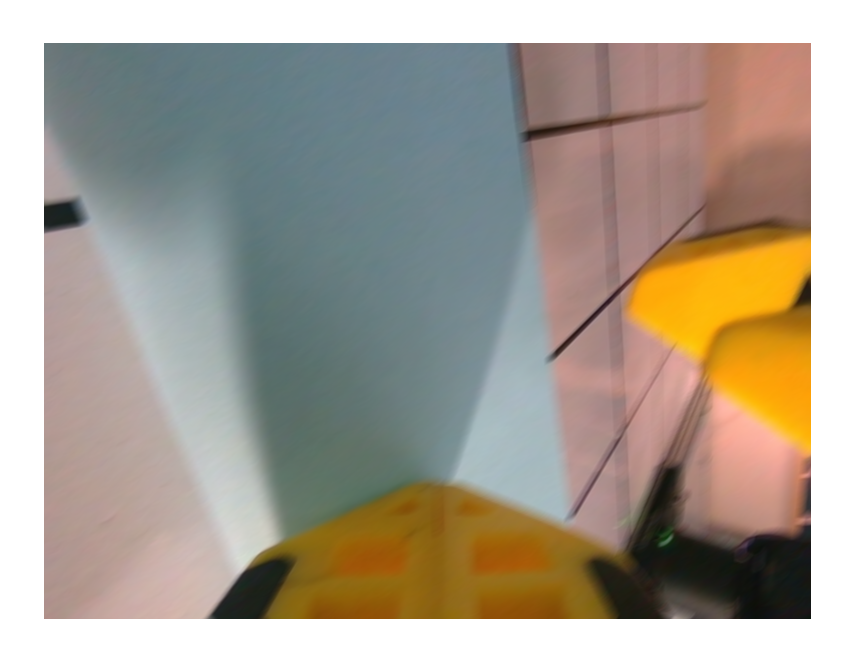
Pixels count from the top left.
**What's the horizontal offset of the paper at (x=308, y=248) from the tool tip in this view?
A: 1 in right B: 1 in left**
B

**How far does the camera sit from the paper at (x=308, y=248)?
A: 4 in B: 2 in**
A

